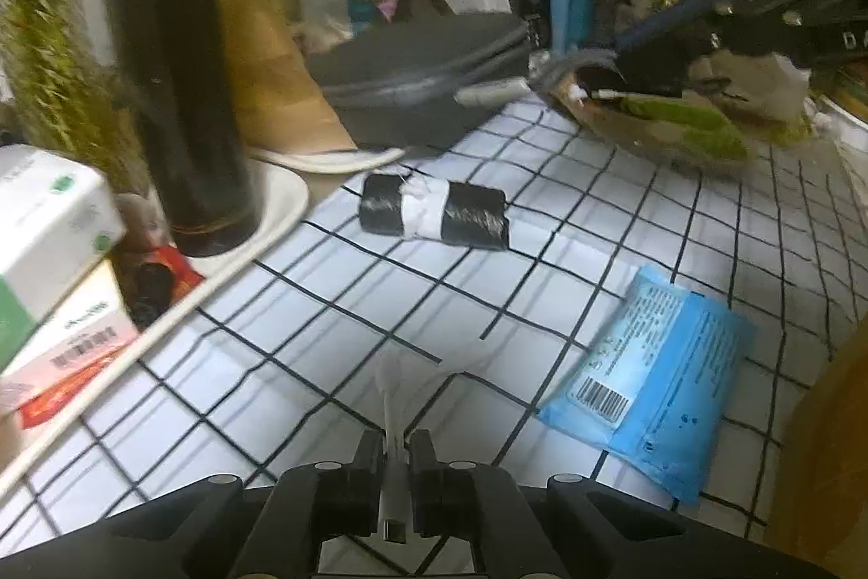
In this frame rotated by 180 degrees, is the black-and-white roll to the right or left of the blue wipes packet at (648, 393)?
Answer: right
Suppose the blue wipes packet at (648, 393) got nudged directly toward the black-and-white roll. Would it move to the left or right in the image?
Answer: left
